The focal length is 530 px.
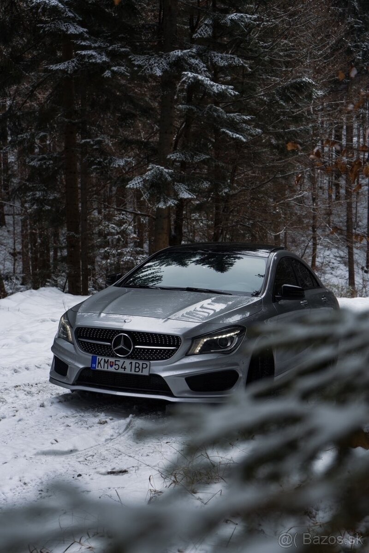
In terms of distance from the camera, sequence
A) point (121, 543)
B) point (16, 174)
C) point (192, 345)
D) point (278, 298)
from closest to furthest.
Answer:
point (121, 543) < point (192, 345) < point (278, 298) < point (16, 174)

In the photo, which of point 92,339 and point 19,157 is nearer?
point 92,339

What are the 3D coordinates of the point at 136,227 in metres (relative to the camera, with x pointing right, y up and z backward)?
(-1.94, 1.96, -21.50)

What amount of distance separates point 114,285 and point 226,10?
33.5ft

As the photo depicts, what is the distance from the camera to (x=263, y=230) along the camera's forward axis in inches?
628

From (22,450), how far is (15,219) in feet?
91.5

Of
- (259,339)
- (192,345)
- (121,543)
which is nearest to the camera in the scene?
(121,543)

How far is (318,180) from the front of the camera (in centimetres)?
2303

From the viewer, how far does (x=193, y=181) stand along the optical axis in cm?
1299

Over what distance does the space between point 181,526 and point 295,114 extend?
1514 cm

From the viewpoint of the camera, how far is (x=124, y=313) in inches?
204

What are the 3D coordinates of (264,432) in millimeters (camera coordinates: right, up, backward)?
(118, -231, -791)

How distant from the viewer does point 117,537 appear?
0.59 meters

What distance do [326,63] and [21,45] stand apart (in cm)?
999

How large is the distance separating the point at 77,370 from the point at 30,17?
12017 millimetres

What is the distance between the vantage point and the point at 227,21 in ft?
38.4

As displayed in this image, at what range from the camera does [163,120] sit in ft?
43.3

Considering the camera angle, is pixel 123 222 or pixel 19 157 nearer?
pixel 19 157

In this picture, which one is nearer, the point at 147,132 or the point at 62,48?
the point at 62,48

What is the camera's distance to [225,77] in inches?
604

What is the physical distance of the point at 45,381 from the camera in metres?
6.41

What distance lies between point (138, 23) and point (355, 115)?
8325 millimetres

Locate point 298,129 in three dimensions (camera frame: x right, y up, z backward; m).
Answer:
(3.17, 4.11, -14.91)
